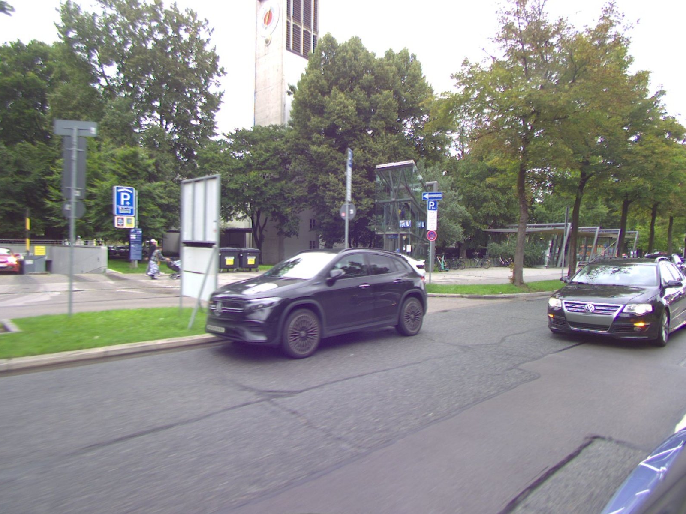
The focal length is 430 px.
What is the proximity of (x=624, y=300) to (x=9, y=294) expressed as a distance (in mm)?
16230

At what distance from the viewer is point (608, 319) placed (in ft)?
24.6

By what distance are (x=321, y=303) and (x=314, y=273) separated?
53cm

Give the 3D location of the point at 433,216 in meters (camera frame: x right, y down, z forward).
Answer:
(5.78, -2.52, 27.96)

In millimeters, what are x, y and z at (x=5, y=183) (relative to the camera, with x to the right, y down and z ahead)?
(-30053, -6344, 35708)

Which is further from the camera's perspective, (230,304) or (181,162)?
(181,162)

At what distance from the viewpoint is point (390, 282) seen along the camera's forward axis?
771 cm

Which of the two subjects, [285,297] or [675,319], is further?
[675,319]

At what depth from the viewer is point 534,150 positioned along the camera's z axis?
15.3 metres

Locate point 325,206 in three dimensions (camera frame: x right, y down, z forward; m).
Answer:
(-1.50, -4.13, 35.88)

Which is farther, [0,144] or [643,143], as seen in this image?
[0,144]

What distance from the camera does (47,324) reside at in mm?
7106

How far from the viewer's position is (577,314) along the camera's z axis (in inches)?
301

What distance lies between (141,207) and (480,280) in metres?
18.9

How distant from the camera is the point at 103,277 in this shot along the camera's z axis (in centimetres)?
1780

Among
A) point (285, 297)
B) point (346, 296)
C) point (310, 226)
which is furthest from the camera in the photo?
point (310, 226)

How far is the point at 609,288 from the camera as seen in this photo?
7.61 metres

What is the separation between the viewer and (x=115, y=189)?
2181 cm

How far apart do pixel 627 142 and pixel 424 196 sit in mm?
11032

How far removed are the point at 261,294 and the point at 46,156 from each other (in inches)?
1802

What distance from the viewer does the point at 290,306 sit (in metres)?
6.52

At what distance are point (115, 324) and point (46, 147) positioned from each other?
1647 inches

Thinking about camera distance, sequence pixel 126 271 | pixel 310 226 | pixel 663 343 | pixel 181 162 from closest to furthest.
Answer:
pixel 663 343 < pixel 126 271 < pixel 181 162 < pixel 310 226
